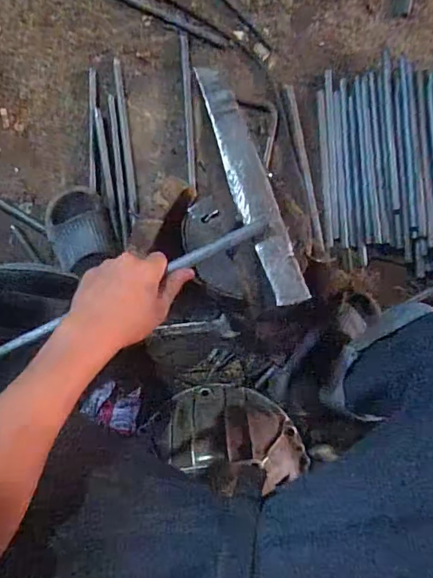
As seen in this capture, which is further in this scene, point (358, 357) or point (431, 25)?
point (431, 25)

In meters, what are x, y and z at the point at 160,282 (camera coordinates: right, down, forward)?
(-0.058, -0.006, 0.458)

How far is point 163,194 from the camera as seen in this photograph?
69.1 cm

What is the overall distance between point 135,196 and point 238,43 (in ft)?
1.23

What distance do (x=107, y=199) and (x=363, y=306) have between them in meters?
0.52

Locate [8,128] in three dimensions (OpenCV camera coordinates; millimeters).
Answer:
(-403, -309, 857)

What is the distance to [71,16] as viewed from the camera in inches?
34.34

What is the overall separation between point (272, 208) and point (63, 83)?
59.4cm

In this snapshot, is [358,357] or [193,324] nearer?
[358,357]

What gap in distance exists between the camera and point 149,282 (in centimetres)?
45.1

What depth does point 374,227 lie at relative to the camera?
2.792 feet

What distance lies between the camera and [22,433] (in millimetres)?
321

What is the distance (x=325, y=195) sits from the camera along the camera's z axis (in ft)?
2.83

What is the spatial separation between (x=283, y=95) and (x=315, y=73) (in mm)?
77

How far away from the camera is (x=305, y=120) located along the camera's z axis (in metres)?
0.88

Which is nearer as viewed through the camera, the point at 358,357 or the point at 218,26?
the point at 358,357

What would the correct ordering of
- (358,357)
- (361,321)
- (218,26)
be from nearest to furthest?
1. (358,357)
2. (361,321)
3. (218,26)

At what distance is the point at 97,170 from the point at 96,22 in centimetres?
30.4

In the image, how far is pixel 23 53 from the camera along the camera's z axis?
2.830ft

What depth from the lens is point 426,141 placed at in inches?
33.25

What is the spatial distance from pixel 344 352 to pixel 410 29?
2.298ft

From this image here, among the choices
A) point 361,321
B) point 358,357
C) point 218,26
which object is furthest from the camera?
point 218,26

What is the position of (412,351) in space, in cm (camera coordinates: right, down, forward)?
(24.8, 7.9, 55.9)
